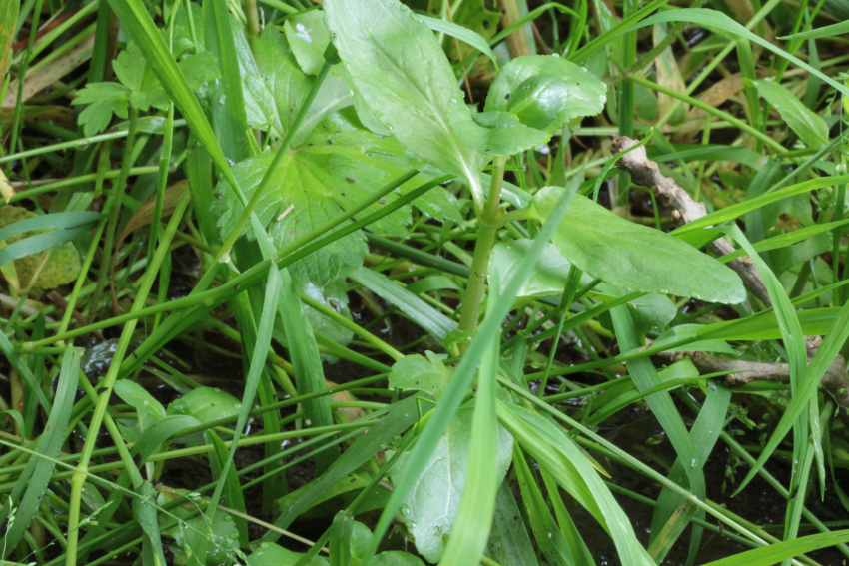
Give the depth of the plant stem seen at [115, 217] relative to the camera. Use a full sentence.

The depth of the plant stem seen at [115, 217] is 308 mm.

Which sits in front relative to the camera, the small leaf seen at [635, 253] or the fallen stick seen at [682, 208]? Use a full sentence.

Of the fallen stick seen at [682, 208] and the small leaf seen at [635, 253], the one nearer the lens is the small leaf.

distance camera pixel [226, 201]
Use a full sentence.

The camera sees pixel [226, 201] at a depth of 274 mm.

